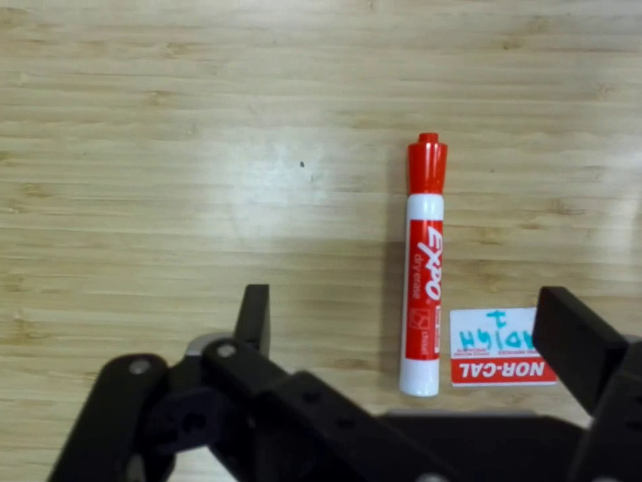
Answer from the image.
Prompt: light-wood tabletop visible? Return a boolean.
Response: true

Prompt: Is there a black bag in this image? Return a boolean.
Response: false

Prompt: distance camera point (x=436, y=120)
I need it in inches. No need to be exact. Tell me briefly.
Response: The distance between the lens and point (x=436, y=120) is 9 inches.

